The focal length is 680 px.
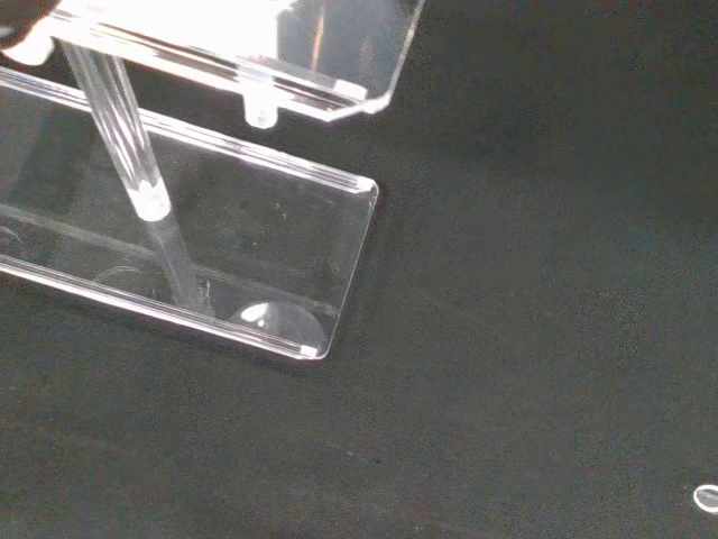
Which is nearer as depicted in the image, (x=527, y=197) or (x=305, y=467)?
(x=305, y=467)

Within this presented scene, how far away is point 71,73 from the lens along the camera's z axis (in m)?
0.356

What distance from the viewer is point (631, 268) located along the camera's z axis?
349mm

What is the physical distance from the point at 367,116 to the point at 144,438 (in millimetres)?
195

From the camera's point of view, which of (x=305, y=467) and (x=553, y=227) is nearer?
(x=305, y=467)

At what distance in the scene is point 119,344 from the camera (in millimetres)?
307

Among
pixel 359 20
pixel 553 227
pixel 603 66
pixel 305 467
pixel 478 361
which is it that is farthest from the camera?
pixel 603 66

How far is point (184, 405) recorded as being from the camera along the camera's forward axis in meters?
0.300

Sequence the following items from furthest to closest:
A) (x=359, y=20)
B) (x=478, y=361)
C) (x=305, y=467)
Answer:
1. (x=478, y=361)
2. (x=305, y=467)
3. (x=359, y=20)

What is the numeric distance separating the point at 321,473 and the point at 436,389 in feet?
0.211

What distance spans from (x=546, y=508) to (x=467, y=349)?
76 millimetres

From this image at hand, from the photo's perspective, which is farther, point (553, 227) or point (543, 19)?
point (543, 19)

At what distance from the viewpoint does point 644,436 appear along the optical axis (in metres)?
0.317

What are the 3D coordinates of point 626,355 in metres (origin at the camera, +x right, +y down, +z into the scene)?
(0.127, 0.041, 0.331)

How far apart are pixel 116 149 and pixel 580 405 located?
0.759 ft

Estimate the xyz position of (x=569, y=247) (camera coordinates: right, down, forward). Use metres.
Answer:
(0.105, -0.012, 0.350)

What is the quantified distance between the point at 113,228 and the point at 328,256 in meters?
0.102

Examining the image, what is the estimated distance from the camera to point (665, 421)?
0.320m

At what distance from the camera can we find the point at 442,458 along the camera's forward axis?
30.3cm

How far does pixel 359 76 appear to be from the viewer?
147 millimetres

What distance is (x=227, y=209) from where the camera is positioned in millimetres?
335

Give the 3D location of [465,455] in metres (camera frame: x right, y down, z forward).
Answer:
(0.046, 0.082, 0.305)

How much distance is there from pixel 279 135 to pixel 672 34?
0.243 meters
